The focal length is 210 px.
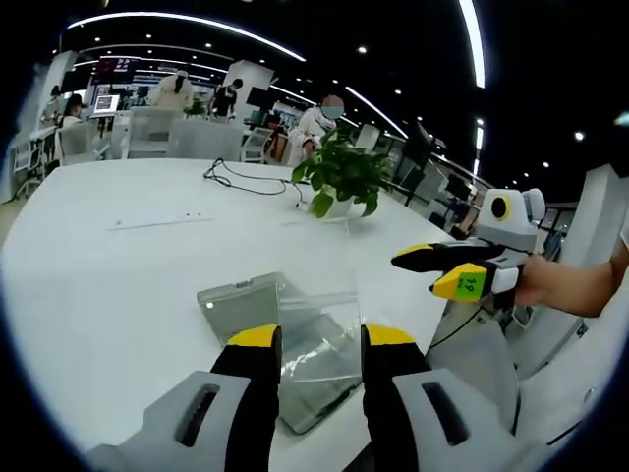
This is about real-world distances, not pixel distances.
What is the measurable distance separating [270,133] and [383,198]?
2028 mm

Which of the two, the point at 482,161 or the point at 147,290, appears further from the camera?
the point at 482,161

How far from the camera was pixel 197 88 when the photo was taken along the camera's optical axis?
12.579 ft

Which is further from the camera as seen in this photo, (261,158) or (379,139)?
(379,139)

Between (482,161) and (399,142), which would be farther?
(399,142)

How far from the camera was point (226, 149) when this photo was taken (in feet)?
3.429

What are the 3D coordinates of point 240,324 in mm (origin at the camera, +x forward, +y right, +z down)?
(253, -108, 123)

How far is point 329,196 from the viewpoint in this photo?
66.1cm

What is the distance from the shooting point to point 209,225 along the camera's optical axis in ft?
1.524

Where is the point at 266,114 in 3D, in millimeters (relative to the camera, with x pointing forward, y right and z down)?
(3264, -951, -2208)

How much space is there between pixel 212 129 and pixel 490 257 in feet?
4.158

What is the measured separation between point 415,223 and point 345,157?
884mm

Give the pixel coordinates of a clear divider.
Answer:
(314, 315)

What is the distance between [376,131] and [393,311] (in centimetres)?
576.1

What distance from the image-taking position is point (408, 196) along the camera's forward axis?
196.8cm

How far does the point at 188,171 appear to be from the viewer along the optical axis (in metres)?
0.707

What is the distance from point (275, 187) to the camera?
886mm

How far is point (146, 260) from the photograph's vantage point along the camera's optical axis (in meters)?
0.288
